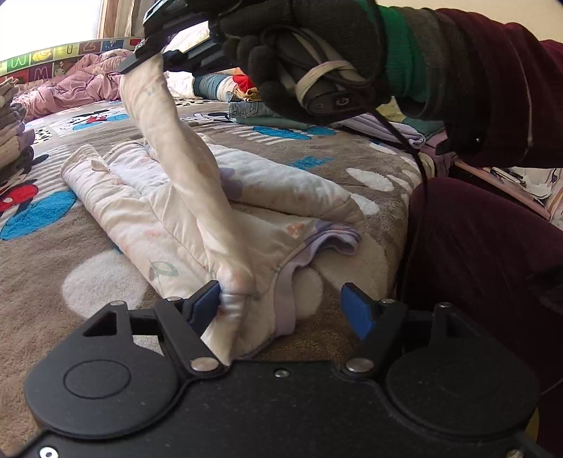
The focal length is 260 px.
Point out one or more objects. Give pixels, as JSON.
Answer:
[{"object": "blanket", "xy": [53, 261]}]

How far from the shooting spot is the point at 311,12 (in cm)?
12.6

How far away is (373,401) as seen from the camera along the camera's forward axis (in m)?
0.046

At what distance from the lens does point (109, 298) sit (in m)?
0.142

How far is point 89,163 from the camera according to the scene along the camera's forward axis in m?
0.252

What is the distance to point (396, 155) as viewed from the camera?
1.781ft

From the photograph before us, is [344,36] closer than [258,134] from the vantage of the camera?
Yes

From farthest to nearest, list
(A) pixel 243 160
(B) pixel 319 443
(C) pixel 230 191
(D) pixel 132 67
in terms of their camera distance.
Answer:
(A) pixel 243 160, (C) pixel 230 191, (D) pixel 132 67, (B) pixel 319 443

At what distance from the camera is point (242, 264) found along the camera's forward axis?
145 millimetres

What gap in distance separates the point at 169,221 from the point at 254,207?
0.079 metres

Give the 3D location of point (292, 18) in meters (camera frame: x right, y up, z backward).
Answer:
(0.006, 0.136, -0.131)

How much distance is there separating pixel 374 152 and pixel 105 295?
534 millimetres

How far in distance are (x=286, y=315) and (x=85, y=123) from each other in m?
0.805

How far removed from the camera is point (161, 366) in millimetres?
54

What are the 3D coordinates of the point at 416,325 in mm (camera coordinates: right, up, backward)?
(49, -36, -83)

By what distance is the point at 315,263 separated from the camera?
214 millimetres

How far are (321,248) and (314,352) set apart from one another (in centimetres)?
9.5
